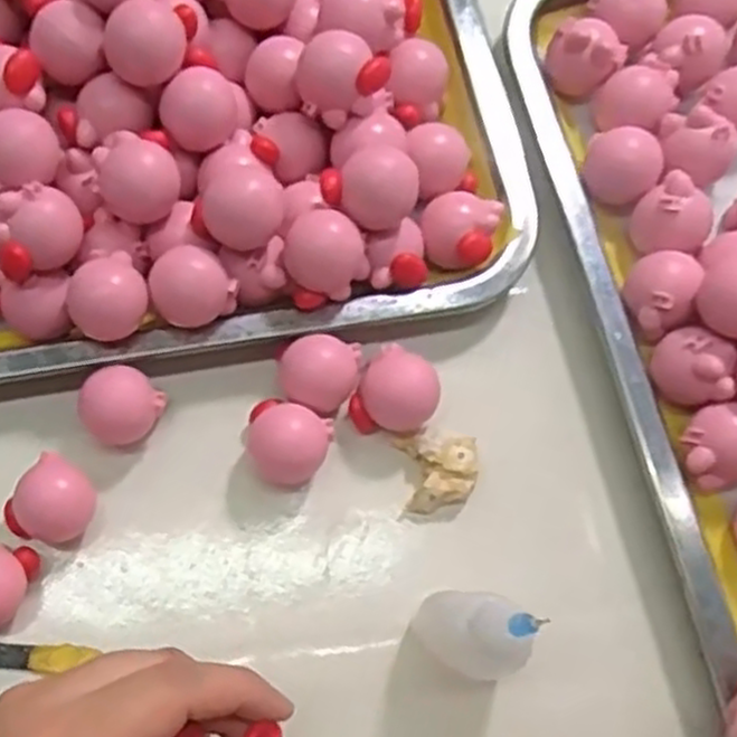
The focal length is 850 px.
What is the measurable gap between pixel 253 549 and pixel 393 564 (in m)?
0.053

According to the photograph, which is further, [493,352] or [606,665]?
[493,352]

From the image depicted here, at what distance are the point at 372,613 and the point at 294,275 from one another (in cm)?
13.0

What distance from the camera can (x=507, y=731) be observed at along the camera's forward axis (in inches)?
12.03

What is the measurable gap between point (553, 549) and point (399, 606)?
63 millimetres

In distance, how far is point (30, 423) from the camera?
1.039 ft

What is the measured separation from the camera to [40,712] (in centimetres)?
21.2

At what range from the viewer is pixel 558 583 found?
1.079ft

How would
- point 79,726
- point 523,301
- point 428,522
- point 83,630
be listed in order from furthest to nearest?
point 523,301
point 428,522
point 83,630
point 79,726

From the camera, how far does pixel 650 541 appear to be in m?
0.338

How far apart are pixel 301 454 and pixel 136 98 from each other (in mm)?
150

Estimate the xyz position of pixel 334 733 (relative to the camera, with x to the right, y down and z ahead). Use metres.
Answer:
(-0.013, 0.132, 0.299)

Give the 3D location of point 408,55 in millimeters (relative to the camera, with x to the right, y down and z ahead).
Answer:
(14, -128, 367)

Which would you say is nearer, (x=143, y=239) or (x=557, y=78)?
(x=143, y=239)

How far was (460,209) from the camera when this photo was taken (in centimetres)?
34.9

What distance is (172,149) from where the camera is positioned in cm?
32.1

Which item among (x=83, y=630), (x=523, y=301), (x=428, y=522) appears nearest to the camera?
(x=83, y=630)

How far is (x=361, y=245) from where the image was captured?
0.319 metres

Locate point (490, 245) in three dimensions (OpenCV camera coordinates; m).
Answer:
(0.044, -0.046, 0.343)

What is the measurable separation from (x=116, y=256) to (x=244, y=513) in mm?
108

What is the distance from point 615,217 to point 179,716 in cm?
26.8

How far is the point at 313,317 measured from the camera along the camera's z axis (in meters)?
0.328
